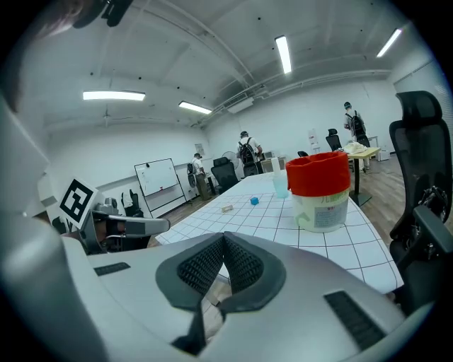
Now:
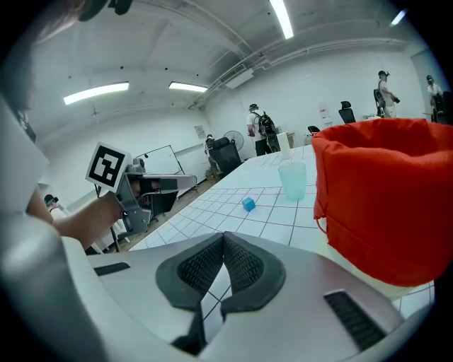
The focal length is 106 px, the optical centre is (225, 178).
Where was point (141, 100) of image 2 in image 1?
[150, 111]
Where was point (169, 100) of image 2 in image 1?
[176, 116]
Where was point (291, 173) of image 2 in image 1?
[280, 181]
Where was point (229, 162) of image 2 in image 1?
[228, 179]
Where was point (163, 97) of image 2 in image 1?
[170, 113]
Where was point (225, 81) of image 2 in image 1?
[228, 106]
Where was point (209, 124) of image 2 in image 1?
[208, 143]
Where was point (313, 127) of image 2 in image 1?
[302, 152]
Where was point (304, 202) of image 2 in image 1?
[287, 198]
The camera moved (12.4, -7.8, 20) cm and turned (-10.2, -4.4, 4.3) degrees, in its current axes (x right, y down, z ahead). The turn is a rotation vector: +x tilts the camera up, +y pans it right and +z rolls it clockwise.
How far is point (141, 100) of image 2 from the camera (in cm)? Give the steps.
Same point in image 1: (150, 111)
Lens distortion: too large to triangulate
Estimated depth ≈ 224.5 cm
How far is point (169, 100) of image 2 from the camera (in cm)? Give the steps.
Same point in image 1: (176, 116)
Lens distortion: too large to triangulate
Estimated depth ≈ 294.0 cm
